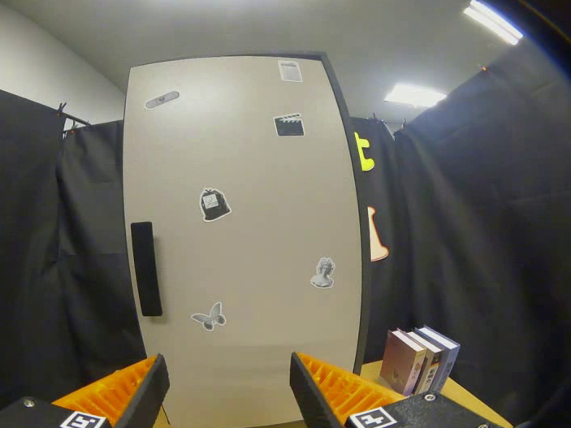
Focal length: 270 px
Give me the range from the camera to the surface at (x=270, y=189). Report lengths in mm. 352 mm
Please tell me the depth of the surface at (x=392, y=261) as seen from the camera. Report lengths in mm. 1201 mm
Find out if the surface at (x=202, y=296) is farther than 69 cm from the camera No
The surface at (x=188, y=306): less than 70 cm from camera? Yes
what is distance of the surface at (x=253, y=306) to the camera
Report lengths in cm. 33.3 cm
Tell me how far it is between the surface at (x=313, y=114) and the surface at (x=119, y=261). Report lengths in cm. 90.5 cm
